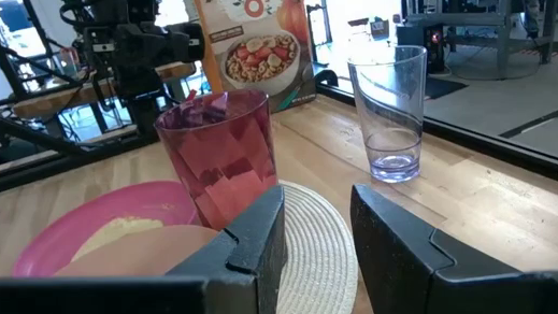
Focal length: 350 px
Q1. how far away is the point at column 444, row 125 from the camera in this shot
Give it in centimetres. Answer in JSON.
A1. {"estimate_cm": 49.2}

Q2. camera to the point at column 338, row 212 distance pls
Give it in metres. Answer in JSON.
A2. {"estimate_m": 0.385}

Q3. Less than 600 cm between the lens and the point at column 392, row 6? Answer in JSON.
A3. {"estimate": true}

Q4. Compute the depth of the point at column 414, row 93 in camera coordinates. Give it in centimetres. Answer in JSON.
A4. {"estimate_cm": 35.6}

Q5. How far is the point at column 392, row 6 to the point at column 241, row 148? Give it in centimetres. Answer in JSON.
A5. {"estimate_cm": 519.7}

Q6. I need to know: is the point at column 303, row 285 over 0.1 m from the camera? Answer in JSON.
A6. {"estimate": true}

